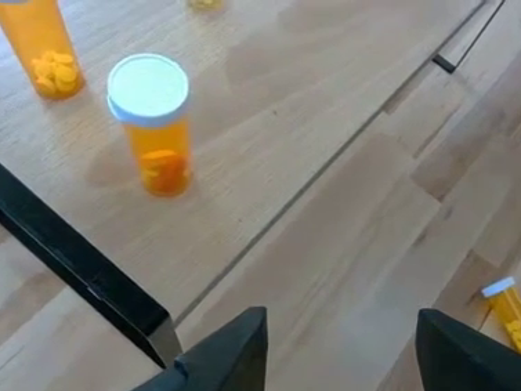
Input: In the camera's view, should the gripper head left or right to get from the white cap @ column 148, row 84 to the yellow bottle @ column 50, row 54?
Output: left
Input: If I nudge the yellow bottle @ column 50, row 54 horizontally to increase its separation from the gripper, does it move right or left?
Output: left
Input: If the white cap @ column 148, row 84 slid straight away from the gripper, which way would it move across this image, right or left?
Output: left
